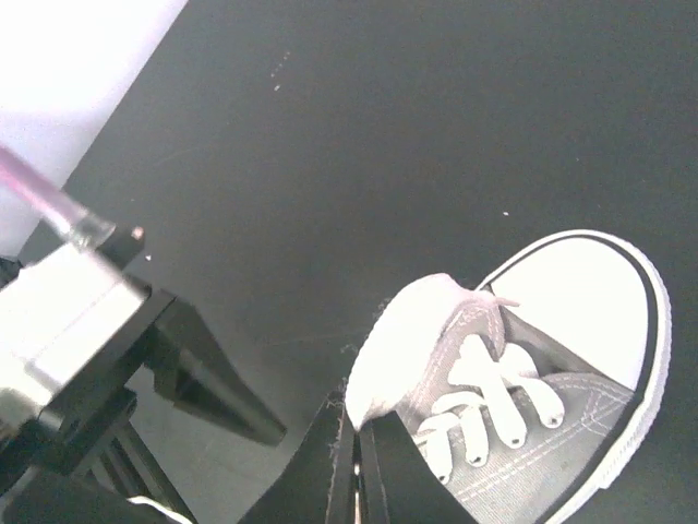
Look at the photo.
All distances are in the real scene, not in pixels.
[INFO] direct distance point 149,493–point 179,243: 203 mm
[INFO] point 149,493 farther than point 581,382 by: 139 mm
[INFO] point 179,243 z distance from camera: 390 mm
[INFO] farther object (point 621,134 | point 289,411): Point 289,411
